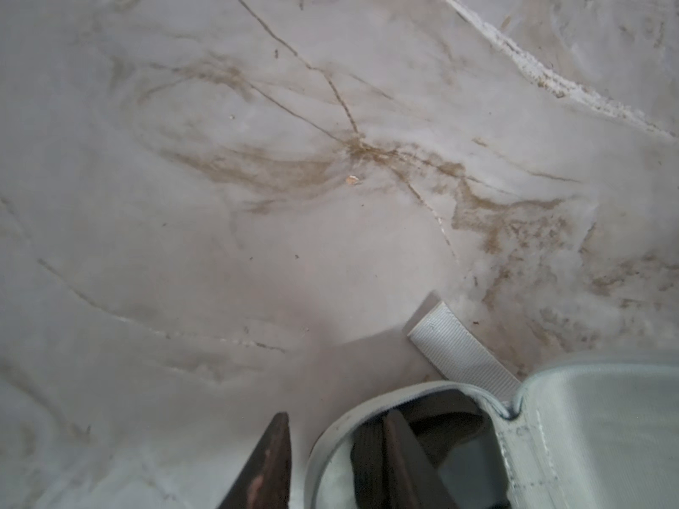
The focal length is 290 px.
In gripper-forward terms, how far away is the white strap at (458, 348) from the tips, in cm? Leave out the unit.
3.7
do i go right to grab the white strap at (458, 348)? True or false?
true
